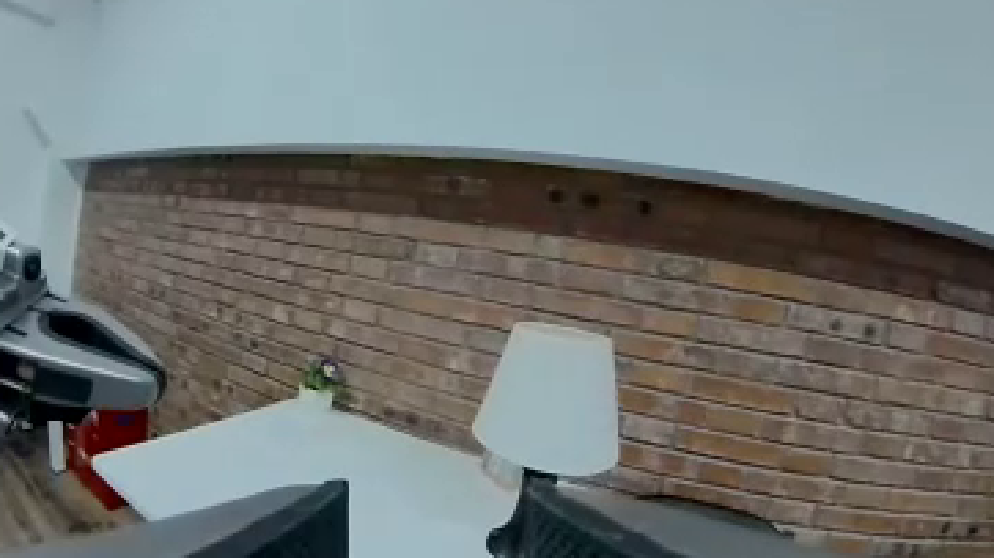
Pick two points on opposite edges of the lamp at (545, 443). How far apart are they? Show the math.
Actual span ≈ 18.2 cm
Endpoints: (481, 443), (616, 443)
Apparent span = 616 − 481 = 135 px
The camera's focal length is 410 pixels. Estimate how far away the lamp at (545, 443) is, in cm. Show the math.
Distance from the camera = focal length × actual span ÷ apparent span = 410 × 18.2 ÷ 135 = 55.3 cm
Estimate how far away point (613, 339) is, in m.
0.833
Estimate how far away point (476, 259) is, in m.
0.956
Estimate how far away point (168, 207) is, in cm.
141.8
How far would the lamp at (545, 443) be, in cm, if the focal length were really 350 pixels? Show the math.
Distance from the camera = focal length × actual span ÷ apparent span = 350 × 18.2 ÷ 135 = 47.2 cm
